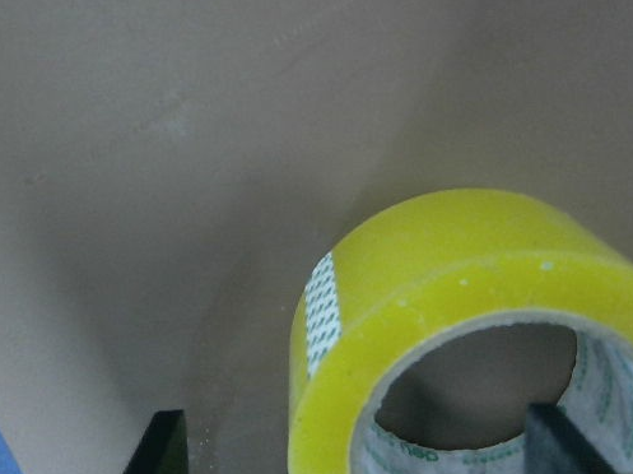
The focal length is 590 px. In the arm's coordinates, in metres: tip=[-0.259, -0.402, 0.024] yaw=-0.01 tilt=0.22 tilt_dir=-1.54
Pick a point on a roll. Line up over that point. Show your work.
Roll: pixel (445, 266)
Spot straight below the gripper: (350, 426)
Offset right in the image ≈ 0.018 m
Offset up in the image ≈ 0.053 m
Image right, in the arm's axes = (cos(yaw), sin(yaw)) = (cos(-0.01), sin(-0.01)) = (1.000, -0.010)
Image up, in the arm's axes = (-sin(yaw), cos(yaw)) = (0.010, 1.000)
Move = offset right × image right + offset up × image up = 0.018 × (1.000, -0.010) + 0.053 × (0.010, 1.000) = (0.019, 0.053) m
Goal = tip + move = (-0.259, -0.402) + (0.019, 0.053) = (-0.240, -0.349) m
Length of the move = √(0.019² + 0.053²) = 0.056 m
Lined up to begin with (within 0.02 m)? 0.056 ≥ 0.02, so no
